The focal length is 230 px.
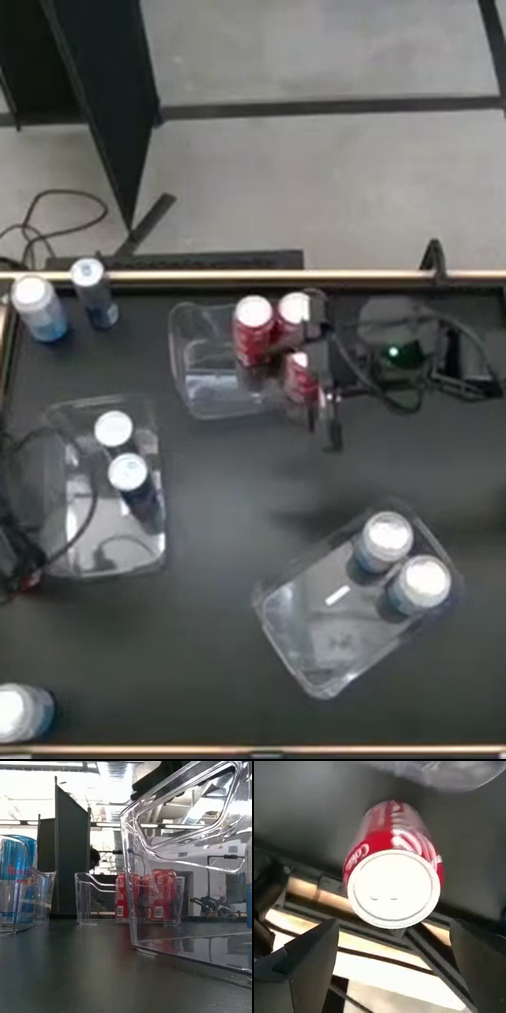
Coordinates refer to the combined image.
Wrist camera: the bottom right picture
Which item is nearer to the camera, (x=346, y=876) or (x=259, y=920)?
(x=346, y=876)

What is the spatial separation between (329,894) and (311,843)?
0.224 ft

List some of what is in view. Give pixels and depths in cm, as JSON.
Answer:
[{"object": "red soda can", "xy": [391, 887], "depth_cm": 14.5}]

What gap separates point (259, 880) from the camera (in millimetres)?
218

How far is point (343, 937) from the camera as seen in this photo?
0.318m

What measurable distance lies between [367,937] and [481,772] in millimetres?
231

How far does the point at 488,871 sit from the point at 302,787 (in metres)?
0.227

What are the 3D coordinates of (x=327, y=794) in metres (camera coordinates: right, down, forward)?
(-0.054, -0.095, 0.233)

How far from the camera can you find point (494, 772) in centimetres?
21.9

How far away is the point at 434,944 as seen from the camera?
0.225 meters

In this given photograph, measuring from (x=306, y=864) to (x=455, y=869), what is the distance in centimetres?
17.7

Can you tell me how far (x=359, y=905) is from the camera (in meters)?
0.153

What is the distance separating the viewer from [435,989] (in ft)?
1.236

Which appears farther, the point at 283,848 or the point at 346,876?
the point at 283,848

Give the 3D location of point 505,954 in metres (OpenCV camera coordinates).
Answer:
(0.038, 0.020, 0.069)

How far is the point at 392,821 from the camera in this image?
161 millimetres

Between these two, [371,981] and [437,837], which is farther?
[371,981]

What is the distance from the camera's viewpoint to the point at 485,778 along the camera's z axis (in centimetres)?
22.2
